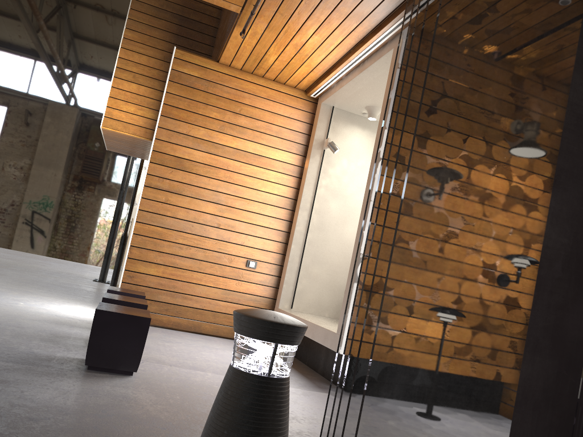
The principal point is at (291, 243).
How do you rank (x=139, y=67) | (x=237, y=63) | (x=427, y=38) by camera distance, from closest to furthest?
1. (x=427, y=38)
2. (x=237, y=63)
3. (x=139, y=67)

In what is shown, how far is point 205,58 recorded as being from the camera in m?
5.72

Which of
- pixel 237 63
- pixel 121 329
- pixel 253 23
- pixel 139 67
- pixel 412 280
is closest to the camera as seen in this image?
pixel 412 280

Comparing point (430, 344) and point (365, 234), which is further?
point (365, 234)

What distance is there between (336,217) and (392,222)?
14.8 feet

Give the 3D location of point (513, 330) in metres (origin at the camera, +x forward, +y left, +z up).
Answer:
(1.50, -0.66, -0.26)

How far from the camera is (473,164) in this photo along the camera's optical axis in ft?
4.81

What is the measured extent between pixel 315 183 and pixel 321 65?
52.2 inches

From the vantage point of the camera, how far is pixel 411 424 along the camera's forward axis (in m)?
1.40

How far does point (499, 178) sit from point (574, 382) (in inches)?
26.9

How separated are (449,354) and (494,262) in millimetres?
302

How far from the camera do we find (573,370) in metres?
1.57

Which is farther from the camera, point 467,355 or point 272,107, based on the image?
point 272,107

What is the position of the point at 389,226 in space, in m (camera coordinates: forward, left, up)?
(1.47, -0.28, 0.05)

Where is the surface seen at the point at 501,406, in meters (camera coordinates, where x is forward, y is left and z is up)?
(1.49, -0.62, -0.48)

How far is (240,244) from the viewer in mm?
5814

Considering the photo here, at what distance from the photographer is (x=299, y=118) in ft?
19.8

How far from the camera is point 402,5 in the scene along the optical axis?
390cm

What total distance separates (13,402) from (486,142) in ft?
7.51

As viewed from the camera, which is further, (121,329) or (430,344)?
(121,329)

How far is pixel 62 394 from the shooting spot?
2590 millimetres

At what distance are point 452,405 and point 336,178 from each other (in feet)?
15.4

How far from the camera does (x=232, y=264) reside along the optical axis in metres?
5.78
